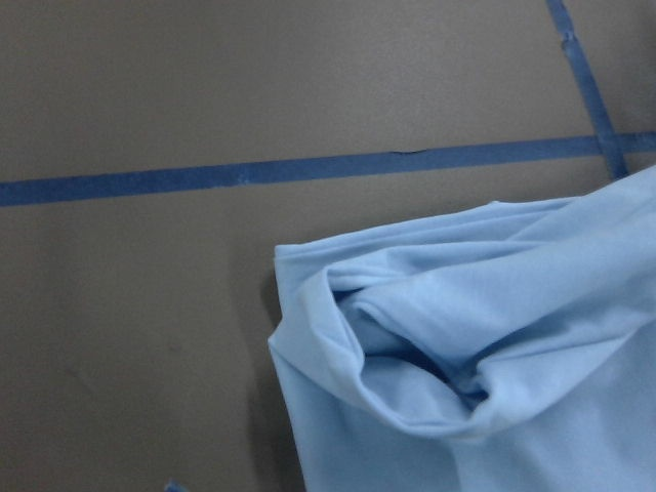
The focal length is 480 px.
whether pixel (450, 86) is farther from the viewer than pixel (53, 260) Answer: Yes
Work out how far pixel (319, 372) is from the camera's viewpoint. Roughly is fine. Spell it out. Answer: Sixteen centimetres
How far does the camera sit from pixel (2, 126)? Roughly is fine. Spell it out. Answer: Nineteen centimetres
Let me know the depth of pixel (166, 126). Roughly is fine. Spell it out. Answer: Twenty centimetres
